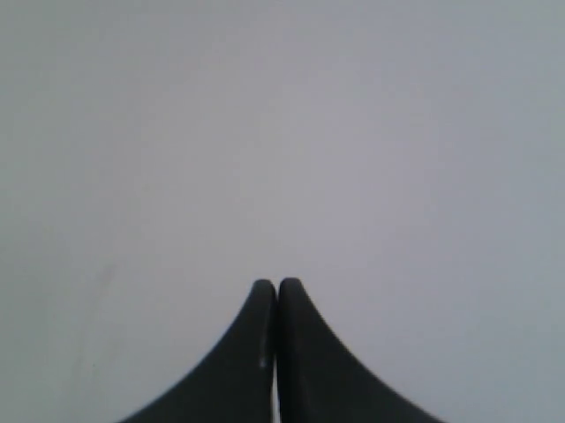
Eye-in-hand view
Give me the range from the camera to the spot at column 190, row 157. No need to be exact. 37 centimetres.
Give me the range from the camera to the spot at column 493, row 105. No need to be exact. 37 centimetres.
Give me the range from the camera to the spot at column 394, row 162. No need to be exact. 36 centimetres.
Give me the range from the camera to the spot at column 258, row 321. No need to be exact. 9 centimetres.
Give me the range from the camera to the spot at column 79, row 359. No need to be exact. 33 centimetres.
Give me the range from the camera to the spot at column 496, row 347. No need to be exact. 32 centimetres.
